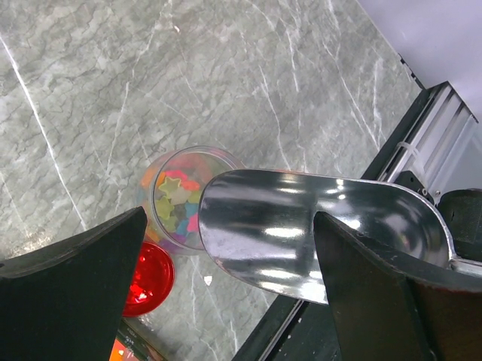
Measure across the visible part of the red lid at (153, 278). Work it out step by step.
Real span ≈ 5.7 cm
Edges: (143, 314), (162, 249)
Apparent span = √((162 − 143)² + (314 − 249)²) = 68 px
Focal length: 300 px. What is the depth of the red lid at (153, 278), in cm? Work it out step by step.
Distance from the camera = focal length × real span / apparent span = 300 × 5.7 / 68 = 25.1 cm
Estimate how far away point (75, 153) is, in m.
0.261
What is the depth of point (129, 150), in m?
0.278
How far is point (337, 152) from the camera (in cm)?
37.5
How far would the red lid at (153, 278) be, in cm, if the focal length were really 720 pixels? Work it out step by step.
Distance from the camera = focal length × real span / apparent span = 720 × 5.7 / 68 = 60.4 cm
